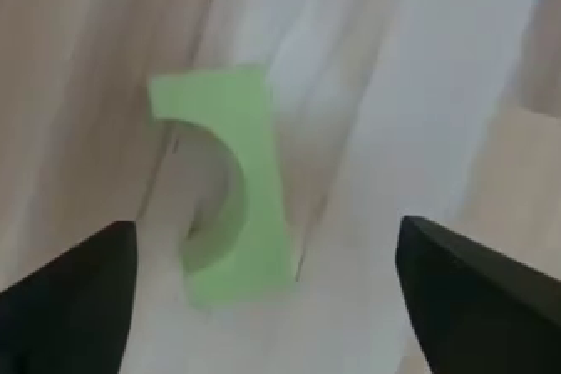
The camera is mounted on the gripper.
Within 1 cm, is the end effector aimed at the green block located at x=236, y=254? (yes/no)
no
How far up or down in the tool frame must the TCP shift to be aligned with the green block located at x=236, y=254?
down 2.1 cm
